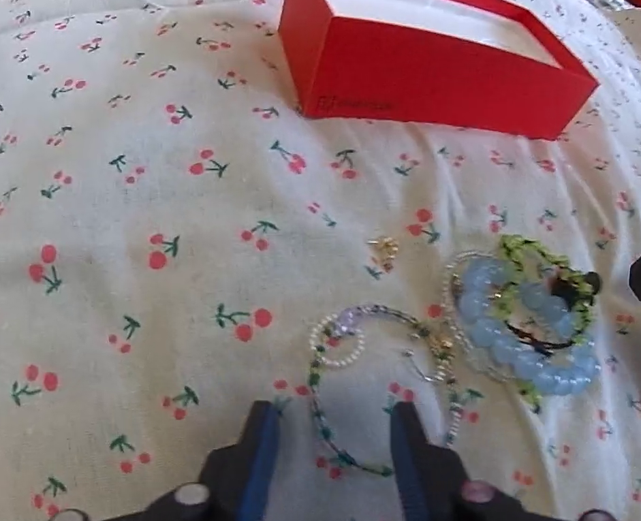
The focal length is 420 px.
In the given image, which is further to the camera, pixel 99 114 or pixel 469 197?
pixel 469 197

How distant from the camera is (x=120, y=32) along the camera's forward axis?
0.665 ft

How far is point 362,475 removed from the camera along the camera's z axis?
4.72 inches

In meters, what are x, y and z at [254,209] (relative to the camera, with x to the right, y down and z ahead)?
(-0.025, -0.020, 0.158)

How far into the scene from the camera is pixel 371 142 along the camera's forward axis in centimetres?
19.6

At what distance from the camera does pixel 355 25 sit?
15.7 cm

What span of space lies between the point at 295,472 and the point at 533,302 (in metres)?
0.13

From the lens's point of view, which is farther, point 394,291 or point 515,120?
point 515,120

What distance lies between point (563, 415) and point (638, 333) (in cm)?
8.4

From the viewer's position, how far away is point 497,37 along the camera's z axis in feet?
0.77

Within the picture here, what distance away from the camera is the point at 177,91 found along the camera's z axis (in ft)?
0.58

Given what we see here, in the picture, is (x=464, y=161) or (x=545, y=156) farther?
(x=545, y=156)

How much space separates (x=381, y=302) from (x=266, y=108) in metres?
0.10

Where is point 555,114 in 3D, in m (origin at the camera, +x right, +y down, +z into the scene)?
(0.144, -0.096, 0.222)

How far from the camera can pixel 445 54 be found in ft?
0.58

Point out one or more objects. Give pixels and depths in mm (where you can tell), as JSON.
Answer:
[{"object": "cherry-print bedspread", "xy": [75, 221], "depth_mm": 137}, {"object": "blue bead bracelet", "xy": [525, 330]}, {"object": "open red box", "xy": [431, 52], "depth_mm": 174}, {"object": "thin green beaded bracelet", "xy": [349, 398]}, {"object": "small gold earring", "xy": [387, 245], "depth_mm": 167}]

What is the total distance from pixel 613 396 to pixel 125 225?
22.3 cm

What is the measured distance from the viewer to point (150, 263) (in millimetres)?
138
